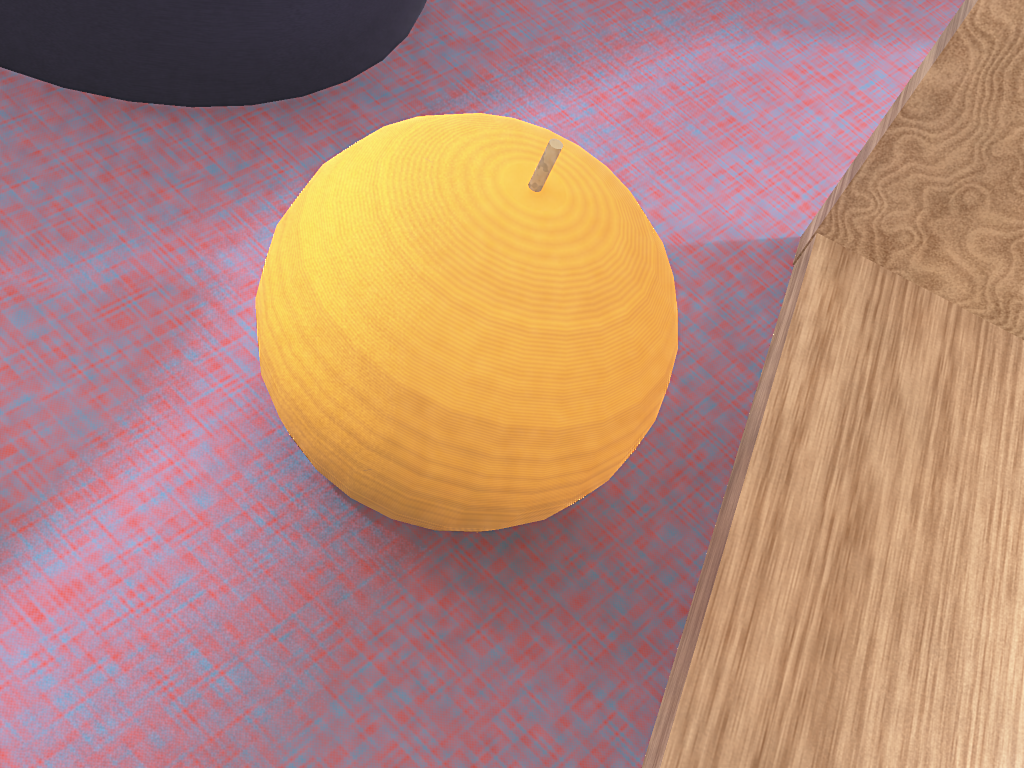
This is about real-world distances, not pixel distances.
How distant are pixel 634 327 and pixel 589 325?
11mm

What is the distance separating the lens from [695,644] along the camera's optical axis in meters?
0.29

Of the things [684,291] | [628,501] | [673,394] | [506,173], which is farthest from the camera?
[684,291]

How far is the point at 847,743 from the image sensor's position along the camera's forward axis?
28.9cm

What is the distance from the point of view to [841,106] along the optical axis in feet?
1.47

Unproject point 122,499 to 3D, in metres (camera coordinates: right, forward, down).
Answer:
(-0.072, 0.282, 0.021)

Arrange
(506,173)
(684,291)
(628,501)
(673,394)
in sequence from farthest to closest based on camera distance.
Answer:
1. (684,291)
2. (673,394)
3. (628,501)
4. (506,173)

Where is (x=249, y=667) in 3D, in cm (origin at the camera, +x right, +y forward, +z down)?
(-4.6, 27.0, 5.0)

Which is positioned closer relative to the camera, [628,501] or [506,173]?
[506,173]

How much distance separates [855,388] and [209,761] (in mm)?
173

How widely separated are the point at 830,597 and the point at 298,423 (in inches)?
4.53

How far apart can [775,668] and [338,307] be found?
0.364ft

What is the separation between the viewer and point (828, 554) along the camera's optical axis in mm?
317

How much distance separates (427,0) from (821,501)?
17.6 cm

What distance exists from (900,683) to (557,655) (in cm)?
6.9

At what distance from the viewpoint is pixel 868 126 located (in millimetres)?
446

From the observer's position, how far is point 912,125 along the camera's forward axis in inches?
14.05

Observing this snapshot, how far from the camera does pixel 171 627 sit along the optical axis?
269 millimetres

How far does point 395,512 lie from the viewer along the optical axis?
27.4 centimetres

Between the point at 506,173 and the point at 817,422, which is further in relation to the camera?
the point at 817,422

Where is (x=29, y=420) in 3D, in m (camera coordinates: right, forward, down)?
(-0.090, 0.286, 0.007)

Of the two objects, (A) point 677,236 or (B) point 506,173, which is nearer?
(B) point 506,173

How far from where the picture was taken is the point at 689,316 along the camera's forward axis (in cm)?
36.7
